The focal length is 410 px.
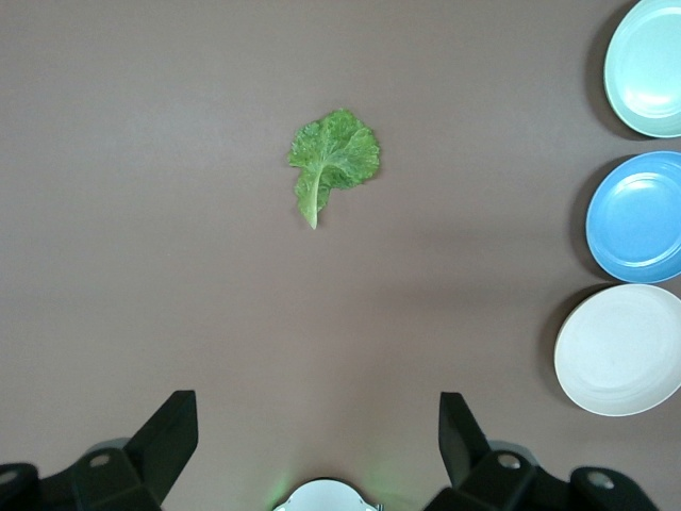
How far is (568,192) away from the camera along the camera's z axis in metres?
0.625

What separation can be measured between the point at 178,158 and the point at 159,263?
0.166 meters

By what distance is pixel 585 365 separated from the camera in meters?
0.675

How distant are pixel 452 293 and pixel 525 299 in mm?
118

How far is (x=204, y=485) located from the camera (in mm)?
724

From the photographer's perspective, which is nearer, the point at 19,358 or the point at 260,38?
the point at 260,38

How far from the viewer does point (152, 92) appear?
591mm

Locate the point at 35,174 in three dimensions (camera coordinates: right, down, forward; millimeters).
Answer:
(-463, -129, 614)

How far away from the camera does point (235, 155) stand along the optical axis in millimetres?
611

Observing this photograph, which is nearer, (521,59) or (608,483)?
(608,483)

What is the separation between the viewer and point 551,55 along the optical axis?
58.5cm

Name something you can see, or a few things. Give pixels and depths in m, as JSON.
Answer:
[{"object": "lettuce", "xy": [331, 161], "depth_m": 0.594}, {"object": "mint green plate", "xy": [649, 64], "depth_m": 0.576}, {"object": "blue plate", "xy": [638, 219], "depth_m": 0.621}, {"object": "pink-beige plate", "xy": [624, 352], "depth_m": 0.671}]

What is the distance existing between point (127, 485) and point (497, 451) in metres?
0.096

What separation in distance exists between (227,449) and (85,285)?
1.180 ft

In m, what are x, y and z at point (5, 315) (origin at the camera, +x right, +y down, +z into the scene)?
(-0.544, 0.089, 0.658)

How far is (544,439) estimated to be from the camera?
0.710 meters

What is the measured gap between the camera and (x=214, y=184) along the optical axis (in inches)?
24.36
